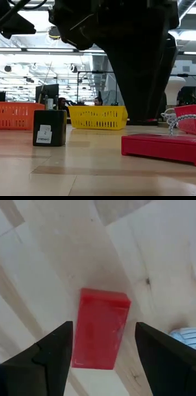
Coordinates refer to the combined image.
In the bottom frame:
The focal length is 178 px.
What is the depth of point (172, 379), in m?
0.07
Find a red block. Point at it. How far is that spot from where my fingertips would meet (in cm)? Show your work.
Where the fingertips would meet: at (105, 329), depth ~ 10.9 cm
Red block: at (100, 330), depth ~ 12.6 cm
Ahead = object depth - fingertip depth = 12.6 - 10.9 = 1.7 cm
Right of the fingertips ~ -0.2 cm
Down from the fingertips ~ 0.3 cm
Distance = sqrt(ahead**2 + right**2 + down**2) = sqrt(1.7**2 + (-0.2)**2 + 0.3**2) = 1.7 cm
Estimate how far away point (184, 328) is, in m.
0.14
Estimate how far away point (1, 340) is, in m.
0.14
